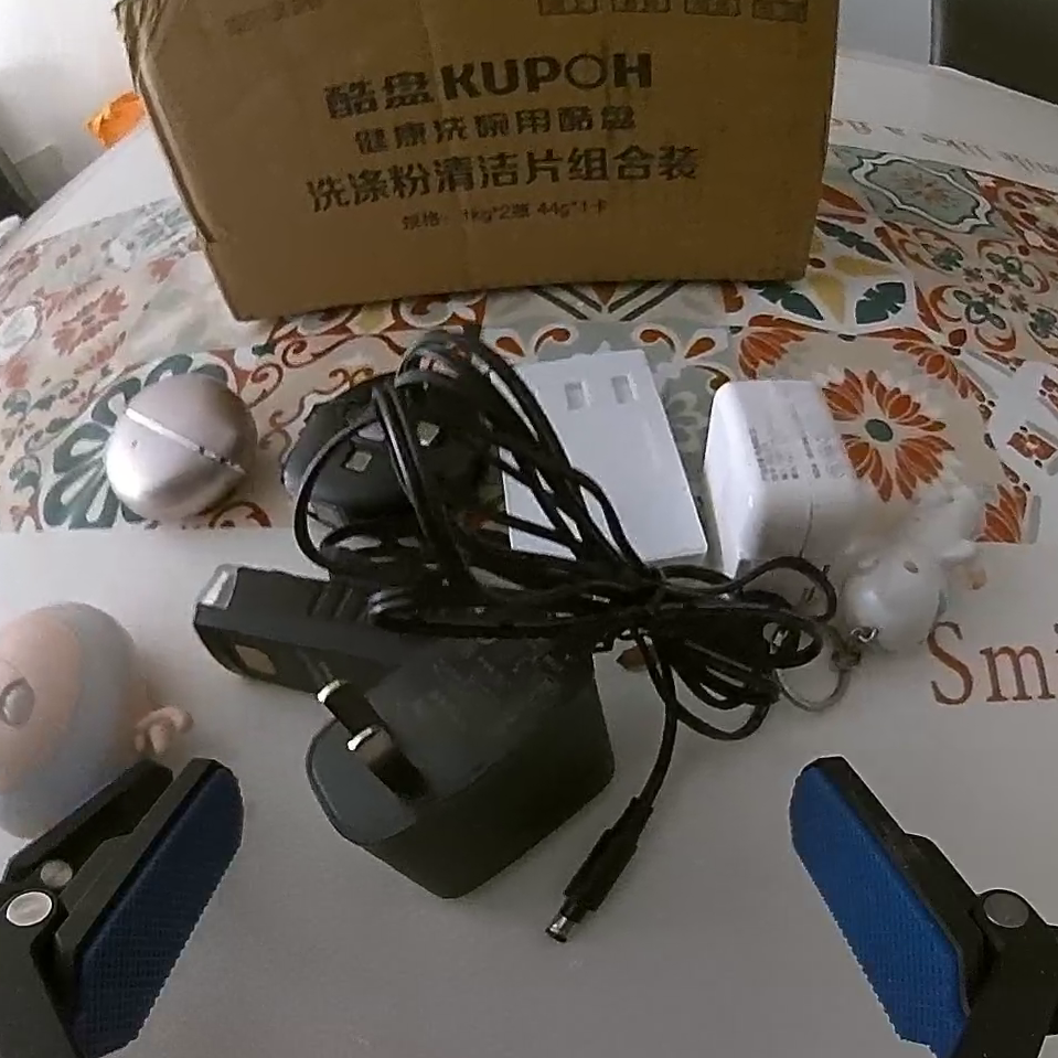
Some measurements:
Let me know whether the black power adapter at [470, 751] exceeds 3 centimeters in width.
Yes.
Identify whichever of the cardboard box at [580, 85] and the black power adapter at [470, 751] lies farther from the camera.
The cardboard box.
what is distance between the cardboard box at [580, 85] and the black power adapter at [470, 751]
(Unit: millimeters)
189 millimeters.
